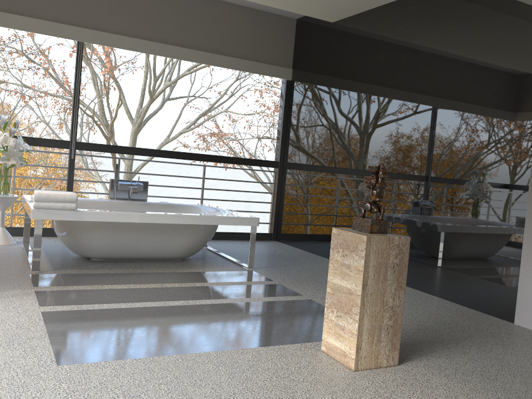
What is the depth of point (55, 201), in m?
4.45
